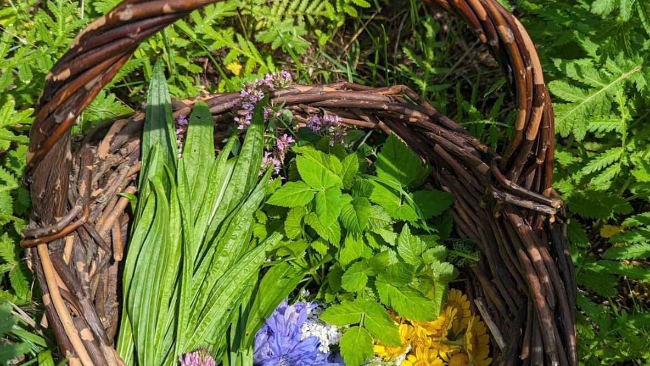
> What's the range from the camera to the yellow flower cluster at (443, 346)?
0.512 meters
